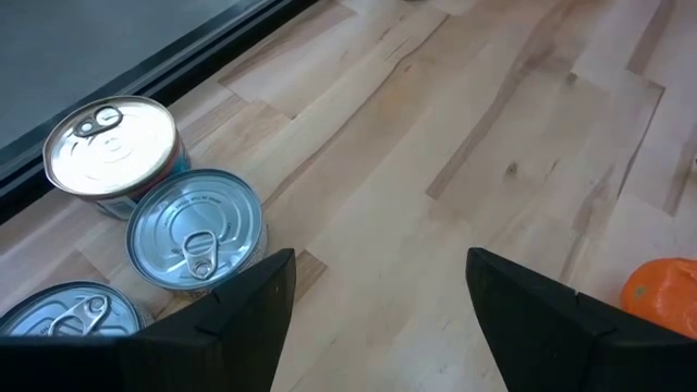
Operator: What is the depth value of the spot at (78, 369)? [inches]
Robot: Its depth is about 1.4in.
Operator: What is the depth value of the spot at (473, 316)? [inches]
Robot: Its depth is about 9.4in.
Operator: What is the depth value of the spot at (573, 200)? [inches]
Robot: Its depth is about 11.3in.
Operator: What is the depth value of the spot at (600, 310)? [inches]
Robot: Its depth is about 2.6in.
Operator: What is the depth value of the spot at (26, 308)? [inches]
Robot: Its depth is about 7.8in.
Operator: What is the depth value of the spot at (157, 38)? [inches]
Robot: Its depth is about 13.7in.
